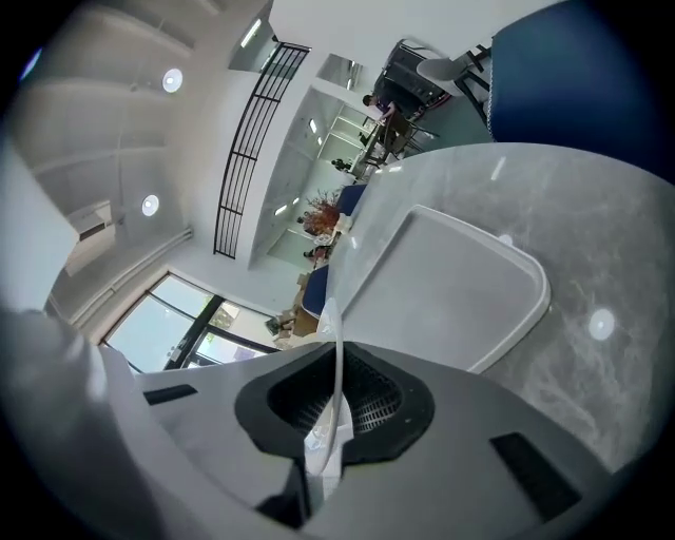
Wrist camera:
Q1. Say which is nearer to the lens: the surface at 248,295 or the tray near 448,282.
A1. Between the tray near 448,282 and the surface at 248,295, the nearer to the camera turns out to be the tray near 448,282.

